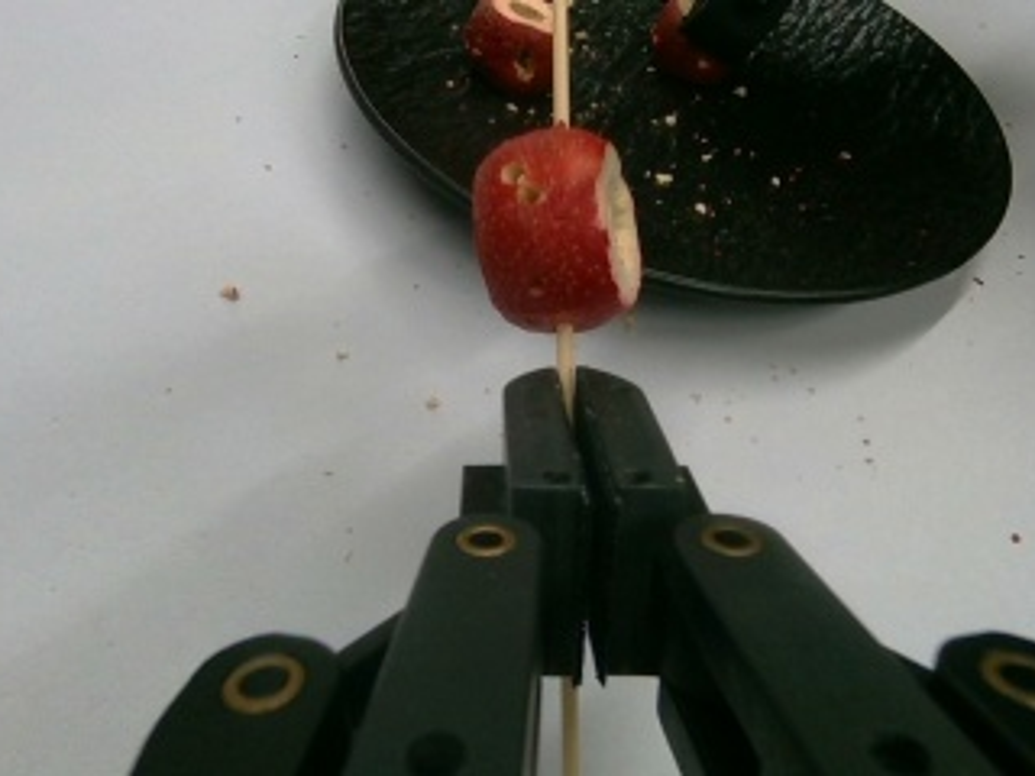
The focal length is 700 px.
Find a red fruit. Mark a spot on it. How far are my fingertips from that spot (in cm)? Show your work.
Where the fingertips would meet: pixel (555, 435), depth ≈ 11.4 cm
Red fruit: pixel (557, 253), depth ≈ 8.5 cm
Ahead = object depth - fingertip depth = 8.5 - 11.4 = -2.9 cm
Right of the fingertips ≈ -0.2 cm
Down from the fingertips ≈ -2.4 cm
Total distance = sqrt(ahead^2 + right^2 + down^2) = sqrt((-2.9)^2 + (-0.2)^2 + (-2.4)^2) = 3.8 cm
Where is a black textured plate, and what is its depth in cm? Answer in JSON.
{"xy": [816, 172], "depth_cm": 21.2}
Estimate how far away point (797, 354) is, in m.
0.18
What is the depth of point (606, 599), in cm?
7.6
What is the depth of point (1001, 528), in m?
0.16
